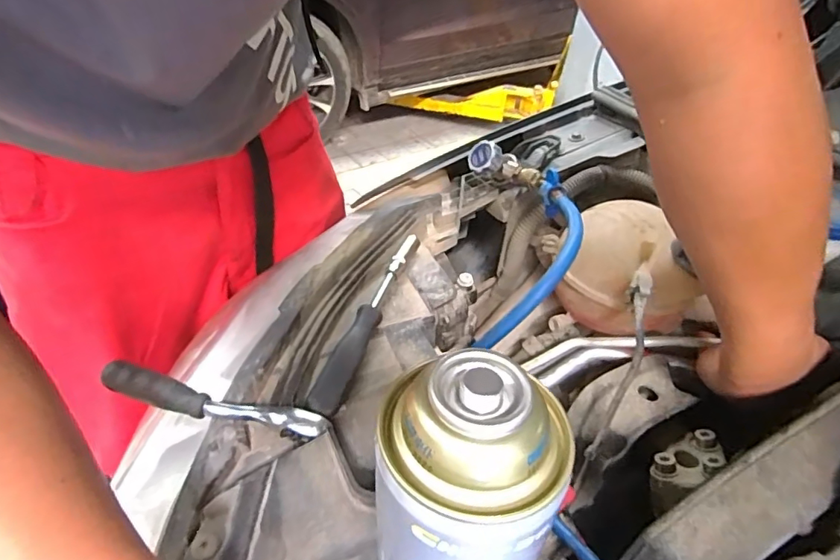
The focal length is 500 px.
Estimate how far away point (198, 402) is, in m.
0.31
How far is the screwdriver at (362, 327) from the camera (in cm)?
39.8
